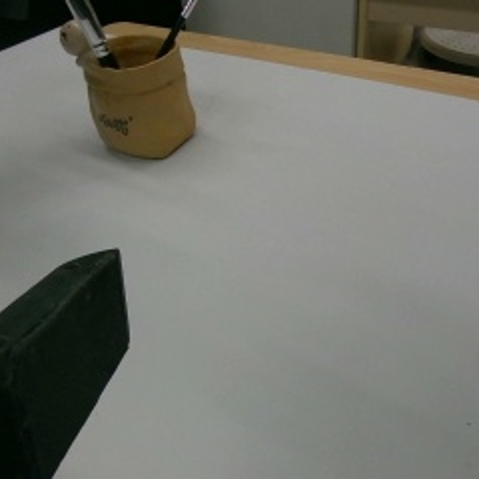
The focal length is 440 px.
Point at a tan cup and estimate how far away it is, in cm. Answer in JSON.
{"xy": [142, 108], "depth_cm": 32.6}
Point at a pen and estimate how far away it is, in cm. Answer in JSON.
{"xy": [168, 44], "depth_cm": 33.4}
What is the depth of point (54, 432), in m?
0.066
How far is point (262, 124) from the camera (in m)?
0.389
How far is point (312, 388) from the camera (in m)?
0.205
